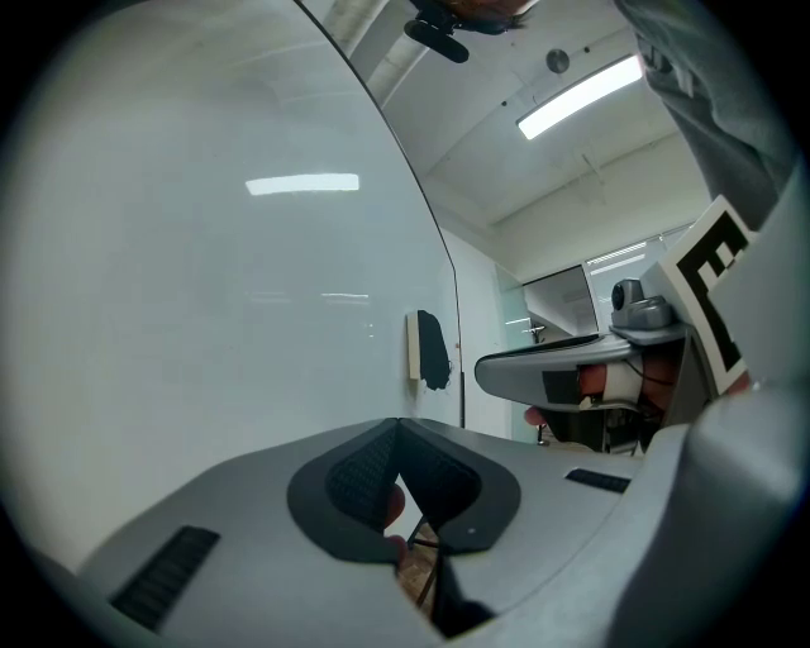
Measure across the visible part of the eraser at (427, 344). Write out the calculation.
Real span ≈ 12.5 cm
Opposite edges: (426, 311), (429, 387)
Span in pixels = √((429 − 426)² + (387 − 311)²) = 76 px
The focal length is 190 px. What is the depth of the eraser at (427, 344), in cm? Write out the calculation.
Depth = focal length × real span ÷ span in pixels = 190 × 12.5 ÷ 76 = 31.2 cm
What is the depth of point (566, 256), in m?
2.080
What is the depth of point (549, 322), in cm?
298.5
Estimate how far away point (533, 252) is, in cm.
237.4
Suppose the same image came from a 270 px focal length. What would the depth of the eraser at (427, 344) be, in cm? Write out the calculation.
Depth = focal length × real span ÷ span in pixels = 270 × 12.5 ÷ 76 = 44.4 cm
